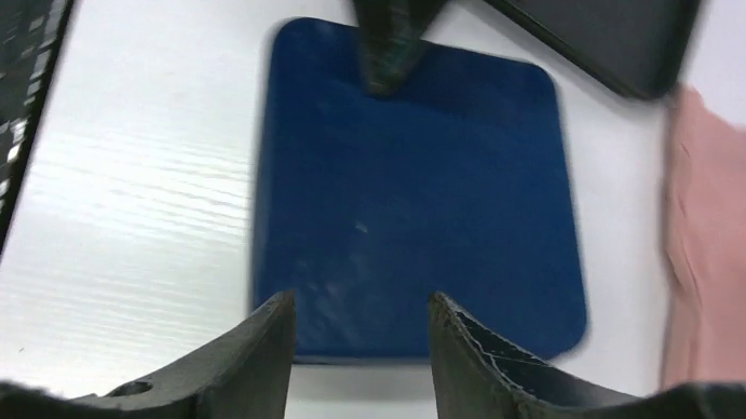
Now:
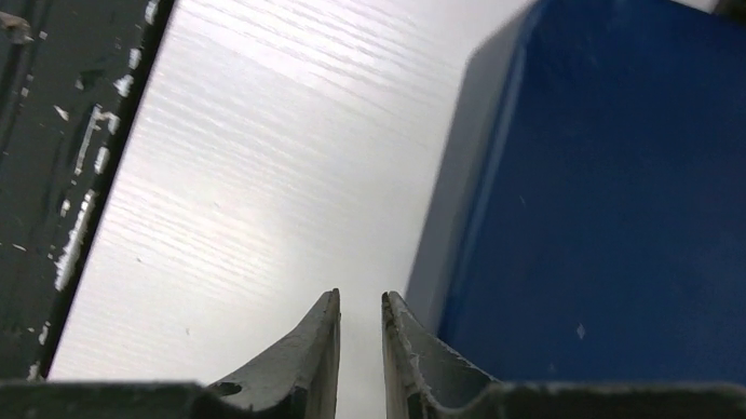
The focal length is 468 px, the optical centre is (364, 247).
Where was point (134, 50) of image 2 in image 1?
[2, 183]
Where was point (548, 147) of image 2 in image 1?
[316, 175]
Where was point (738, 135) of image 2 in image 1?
[435, 148]
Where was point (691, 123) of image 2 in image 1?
[404, 146]
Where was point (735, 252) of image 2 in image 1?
[461, 217]
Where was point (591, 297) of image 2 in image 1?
[375, 265]
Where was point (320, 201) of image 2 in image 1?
[177, 267]
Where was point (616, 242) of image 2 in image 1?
[381, 226]
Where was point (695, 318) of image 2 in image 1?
[451, 265]
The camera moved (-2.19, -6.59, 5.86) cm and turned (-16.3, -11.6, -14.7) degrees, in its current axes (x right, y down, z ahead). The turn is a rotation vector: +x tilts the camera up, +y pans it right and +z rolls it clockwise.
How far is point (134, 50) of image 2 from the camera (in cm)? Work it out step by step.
Same point in image 1: (2, 183)
Lens distortion: small
Corrected for the turn = (2, 183) rotated by (16.3, 11.6, 14.7) degrees = (149, -24)
Shift in y = -24 - 50 = -74 px
Pixels from centre = -24 - 247 = -271 px
Depth = (focal length * move down - pixels from centre * move ahead) / shift = (468 * (-6.59) - (-271) * 5.86) / (-74) = (-3084.12 - (-1588.06)) / (-74) = -1496.06 / (-74) = 20.2 cm
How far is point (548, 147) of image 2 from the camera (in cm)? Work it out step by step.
Same point in image 1: (316, 175)
Lens distortion: small
Corrected for the turn = (316, 175) rotated by (16.3, 11.6, 14.7) degrees = (451, 30)
Shift in y = 30 - 147 = -117 px
Pixels from centre = 30 - 247 = -217 px
Depth = (focal length * move down - pixels from centre * move ahead) / shift = (468 * (-6.59) - (-217) * 5.86) / (-117) = (-3084.12 - (-1271.62)) / (-117) = -1812.5 / (-117) = 15.5 cm
